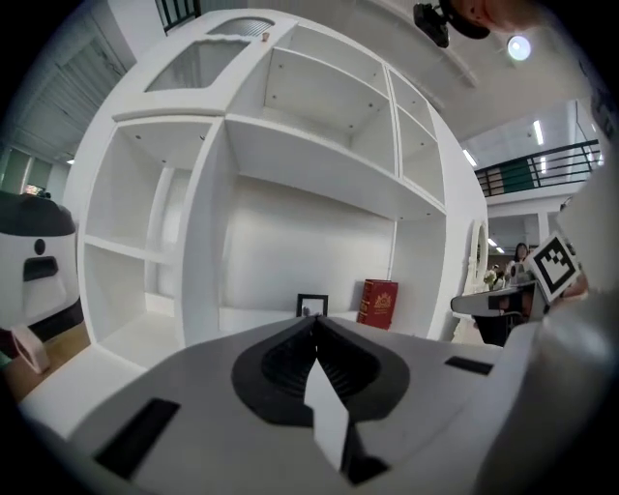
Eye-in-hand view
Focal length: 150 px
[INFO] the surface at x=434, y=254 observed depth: 44 cm
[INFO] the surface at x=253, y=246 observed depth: 49 cm
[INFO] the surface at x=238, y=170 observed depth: 38 cm
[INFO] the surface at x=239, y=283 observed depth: 47 cm
